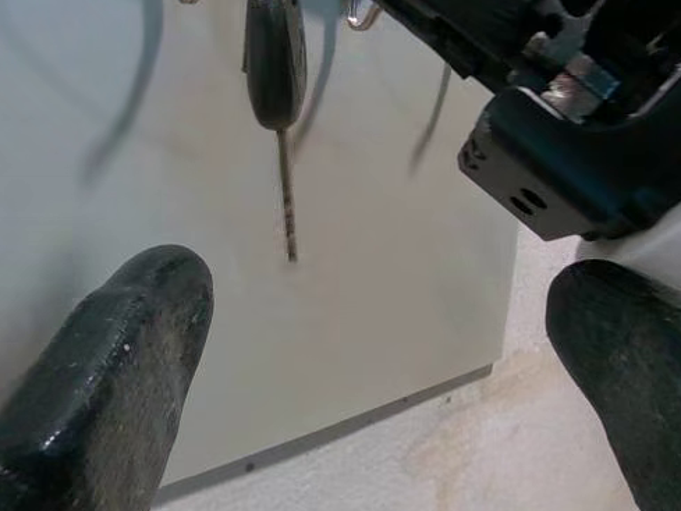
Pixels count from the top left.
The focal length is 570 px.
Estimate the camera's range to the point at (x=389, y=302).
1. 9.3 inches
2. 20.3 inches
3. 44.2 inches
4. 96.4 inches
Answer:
1
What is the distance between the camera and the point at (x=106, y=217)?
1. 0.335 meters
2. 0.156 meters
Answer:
2
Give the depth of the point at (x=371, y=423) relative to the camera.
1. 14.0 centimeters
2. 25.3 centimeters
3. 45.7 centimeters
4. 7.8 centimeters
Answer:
2
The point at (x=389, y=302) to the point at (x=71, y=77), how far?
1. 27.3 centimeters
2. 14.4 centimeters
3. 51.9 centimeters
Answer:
2
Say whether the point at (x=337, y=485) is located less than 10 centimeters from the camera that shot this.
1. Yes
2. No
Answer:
2
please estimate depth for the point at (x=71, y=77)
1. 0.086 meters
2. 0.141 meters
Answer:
2
